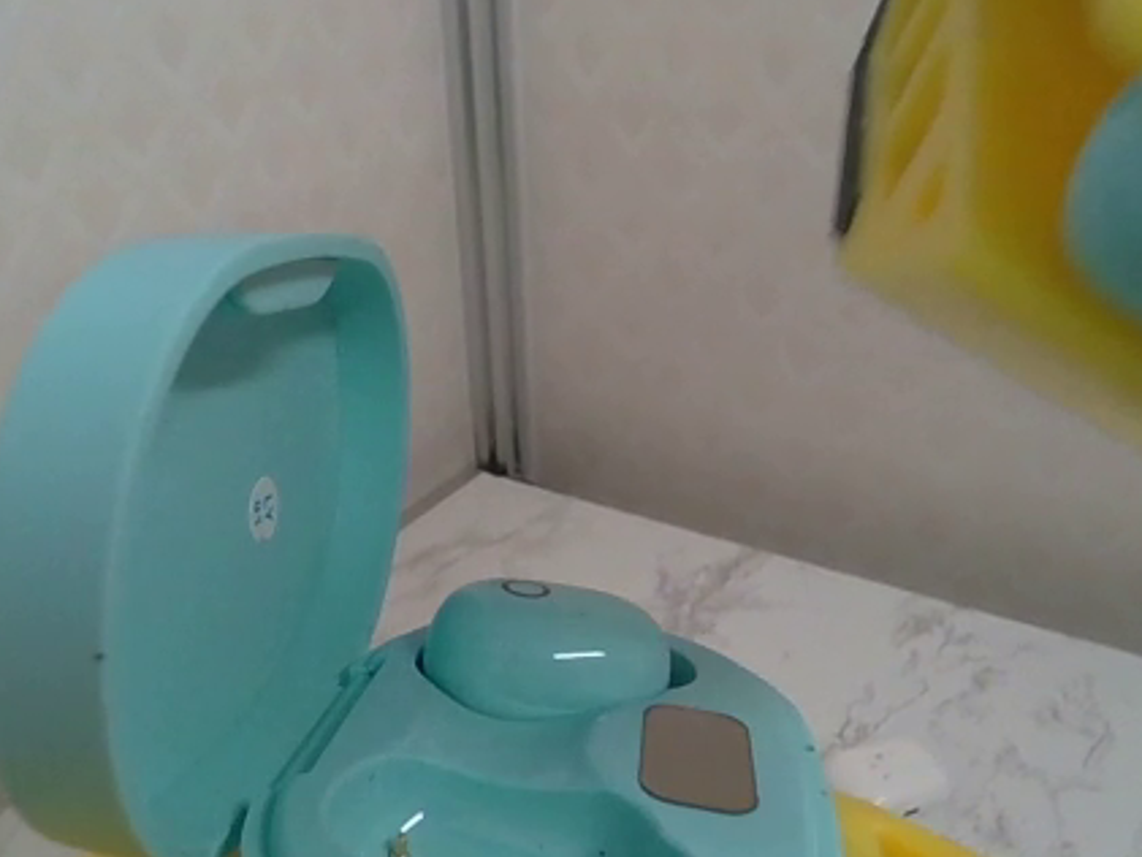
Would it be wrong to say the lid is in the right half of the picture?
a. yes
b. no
a
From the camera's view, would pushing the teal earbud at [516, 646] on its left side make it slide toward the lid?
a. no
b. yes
a
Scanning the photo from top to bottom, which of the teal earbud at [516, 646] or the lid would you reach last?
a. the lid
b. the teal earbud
b
